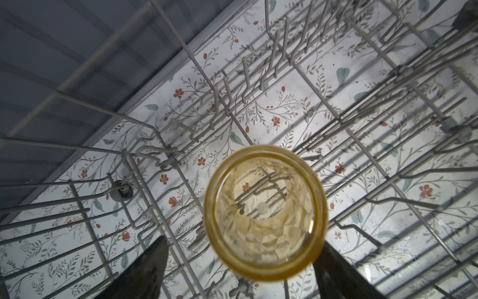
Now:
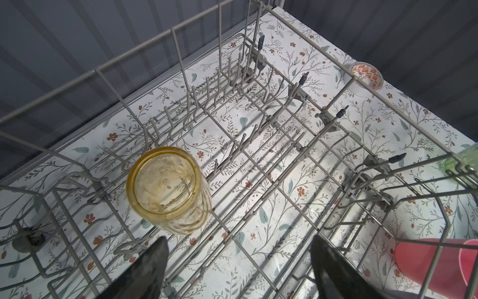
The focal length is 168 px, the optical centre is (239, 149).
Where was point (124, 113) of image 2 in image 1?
[188, 64]
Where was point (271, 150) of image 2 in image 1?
[383, 123]
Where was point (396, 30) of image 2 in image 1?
out of view
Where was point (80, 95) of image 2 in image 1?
[144, 42]
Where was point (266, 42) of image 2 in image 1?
out of view
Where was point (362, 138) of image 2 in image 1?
out of view
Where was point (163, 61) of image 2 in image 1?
out of view
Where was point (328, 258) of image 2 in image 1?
on the gripper
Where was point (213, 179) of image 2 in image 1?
hidden
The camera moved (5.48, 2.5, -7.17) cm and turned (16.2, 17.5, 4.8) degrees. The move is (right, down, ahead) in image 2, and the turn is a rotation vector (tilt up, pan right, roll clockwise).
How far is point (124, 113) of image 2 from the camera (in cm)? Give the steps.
In image 1: (188, 64)
Lens distortion: small, but non-square pixels can throw off triangulation
Estimated depth ≈ 36.4 cm
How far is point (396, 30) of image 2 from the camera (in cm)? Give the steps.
In image 1: out of view, so can't triangulate
Estimated depth ≈ 42.9 cm
